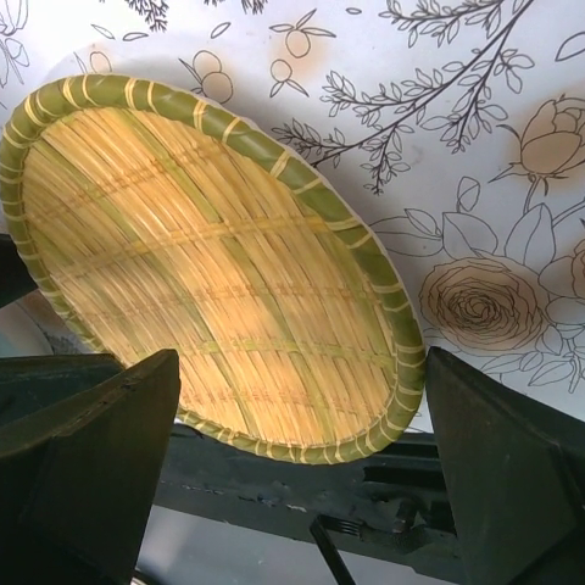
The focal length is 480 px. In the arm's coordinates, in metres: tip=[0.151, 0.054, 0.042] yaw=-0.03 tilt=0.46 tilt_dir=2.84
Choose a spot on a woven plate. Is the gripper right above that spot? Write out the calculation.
Woven plate: pixel (168, 228)
Spot straight below the gripper: (327, 317)
Error right in the picture ≈ -0.065 m
Error up in the picture ≈ 0.016 m
Picture right, in the arm's axes = (cos(yaw), sin(yaw)) = (cos(-0.03), sin(-0.03)) = (1.000, -0.030)
Picture up, in the arm's axes = (-sin(yaw), cos(yaw)) = (0.030, 1.000)
Move = error right · picture right + error up · picture up = -0.065 · (1.000, -0.030) + 0.016 · (0.030, 1.000) = (-0.065, 0.018) m
Goal = tip + move = (0.151, 0.054) + (-0.065, 0.018) = (0.086, 0.072) m
Distance to move = √((-0.065)² + 0.018²) = 0.067 m
Lined up (within 0.02 m)? 0.067 ≥ 0.02, so no
